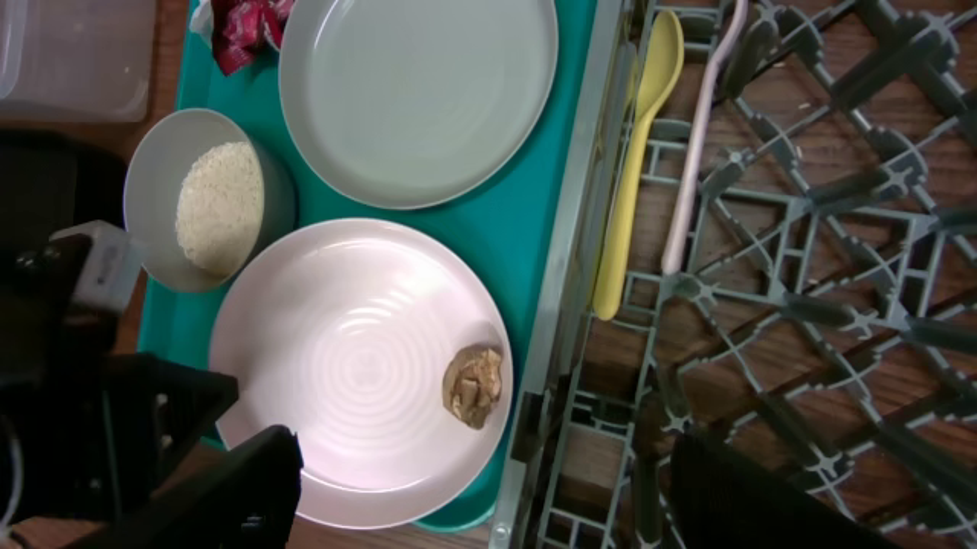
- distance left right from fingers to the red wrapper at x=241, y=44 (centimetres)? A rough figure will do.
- 16 cm left
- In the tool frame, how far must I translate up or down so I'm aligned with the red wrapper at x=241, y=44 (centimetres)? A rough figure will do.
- 7 cm up
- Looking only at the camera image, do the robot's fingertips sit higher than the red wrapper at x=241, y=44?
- no
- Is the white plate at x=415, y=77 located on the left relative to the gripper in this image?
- yes
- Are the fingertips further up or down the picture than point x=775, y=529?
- up
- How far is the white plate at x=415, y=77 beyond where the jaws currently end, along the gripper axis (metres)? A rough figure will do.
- 0.27 m
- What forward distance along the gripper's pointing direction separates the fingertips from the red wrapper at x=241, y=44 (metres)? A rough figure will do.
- 0.28 m
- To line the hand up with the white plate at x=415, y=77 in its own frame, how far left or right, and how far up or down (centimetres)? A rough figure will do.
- 5 cm left, 5 cm up
